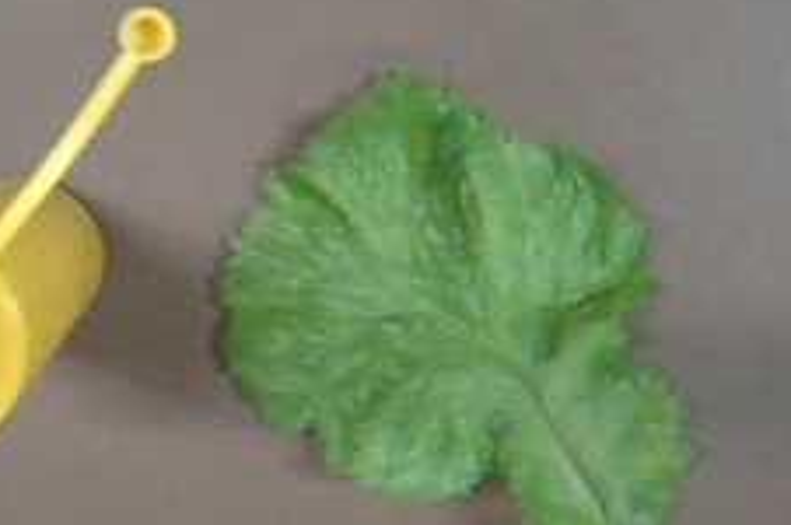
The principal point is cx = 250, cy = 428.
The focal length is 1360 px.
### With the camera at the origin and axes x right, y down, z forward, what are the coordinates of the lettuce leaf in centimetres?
5.2, -4.2, 39.0

